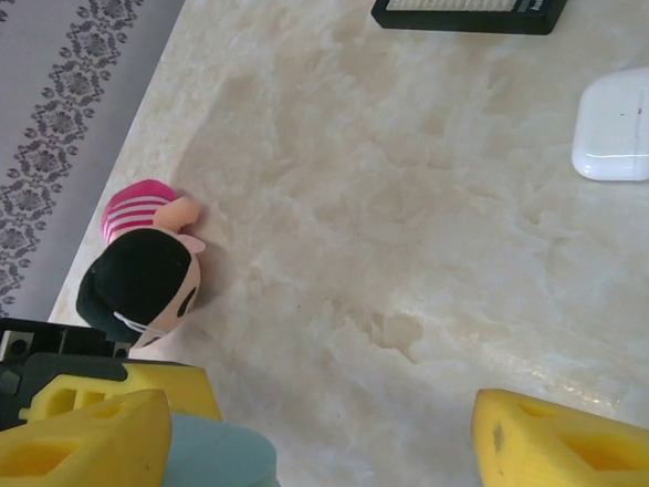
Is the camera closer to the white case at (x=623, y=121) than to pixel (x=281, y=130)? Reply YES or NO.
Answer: YES
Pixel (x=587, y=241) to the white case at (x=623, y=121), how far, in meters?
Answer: 0.063 meters
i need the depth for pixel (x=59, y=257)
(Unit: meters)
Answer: 0.653 meters
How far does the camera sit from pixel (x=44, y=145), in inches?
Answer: 23.6 inches
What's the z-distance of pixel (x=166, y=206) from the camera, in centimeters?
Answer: 42.6 centimeters
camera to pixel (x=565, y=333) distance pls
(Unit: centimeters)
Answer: 22.8 centimeters
